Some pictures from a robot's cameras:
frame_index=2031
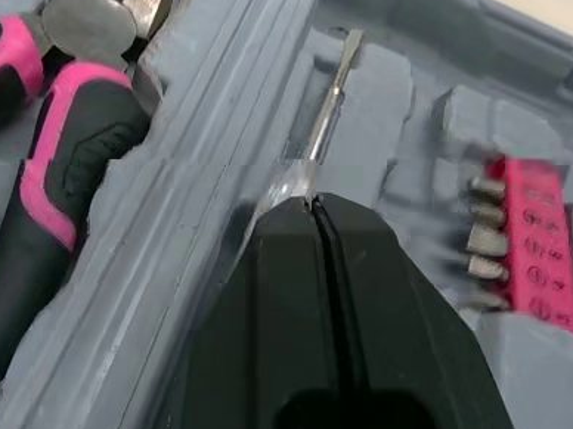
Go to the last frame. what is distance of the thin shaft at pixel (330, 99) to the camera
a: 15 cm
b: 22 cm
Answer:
a
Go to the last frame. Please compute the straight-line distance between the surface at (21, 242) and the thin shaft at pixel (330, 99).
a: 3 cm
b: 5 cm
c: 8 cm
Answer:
c
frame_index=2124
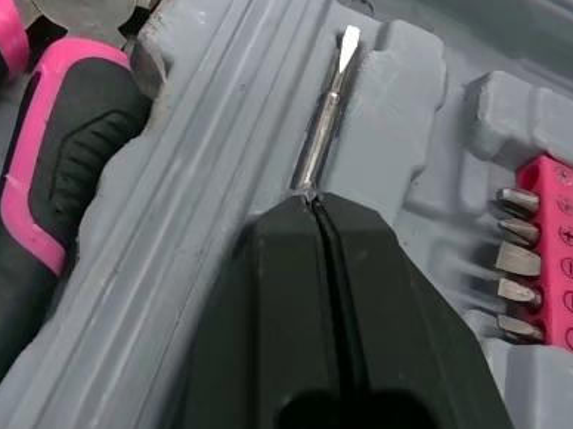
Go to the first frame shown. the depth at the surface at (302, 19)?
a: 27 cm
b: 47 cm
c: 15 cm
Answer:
c
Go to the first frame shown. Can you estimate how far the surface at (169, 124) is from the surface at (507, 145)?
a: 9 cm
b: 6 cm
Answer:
a
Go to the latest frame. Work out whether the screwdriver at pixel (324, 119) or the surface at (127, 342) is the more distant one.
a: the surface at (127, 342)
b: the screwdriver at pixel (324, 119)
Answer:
b
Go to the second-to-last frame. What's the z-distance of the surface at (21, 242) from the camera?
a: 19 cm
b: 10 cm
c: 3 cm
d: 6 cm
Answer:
b
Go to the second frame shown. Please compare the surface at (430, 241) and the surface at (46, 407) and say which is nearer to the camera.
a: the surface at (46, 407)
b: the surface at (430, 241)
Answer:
a
